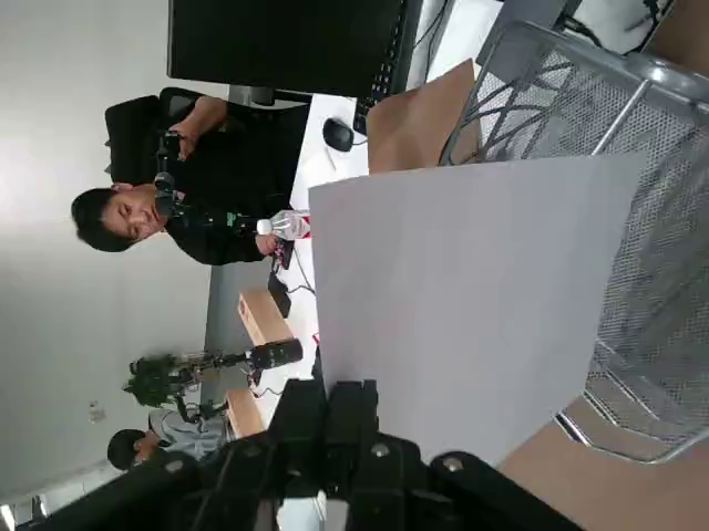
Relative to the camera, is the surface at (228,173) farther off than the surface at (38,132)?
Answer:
No
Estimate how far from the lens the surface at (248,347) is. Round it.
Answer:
455 cm
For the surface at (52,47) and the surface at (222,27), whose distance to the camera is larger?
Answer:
The surface at (52,47)
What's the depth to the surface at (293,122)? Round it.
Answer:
167 cm
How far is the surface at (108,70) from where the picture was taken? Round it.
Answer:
324 cm
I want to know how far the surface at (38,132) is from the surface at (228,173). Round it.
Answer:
262 cm
